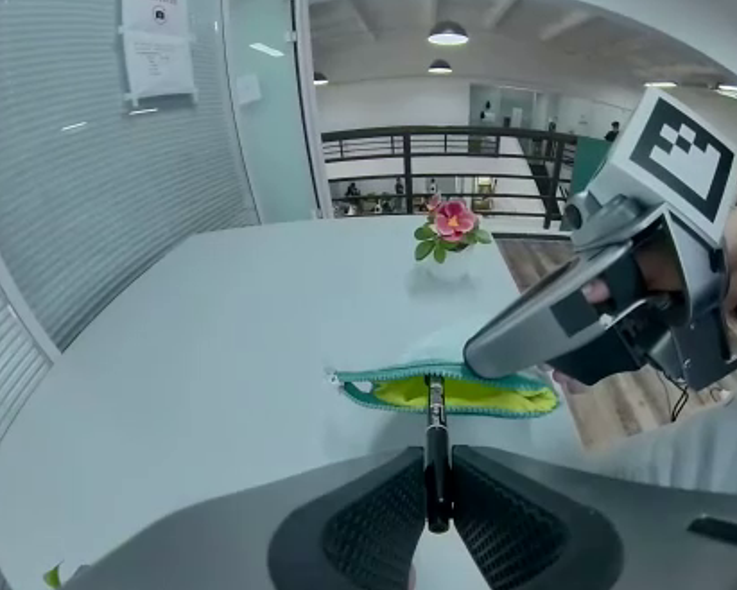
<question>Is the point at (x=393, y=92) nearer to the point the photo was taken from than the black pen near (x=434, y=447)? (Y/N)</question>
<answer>N</answer>
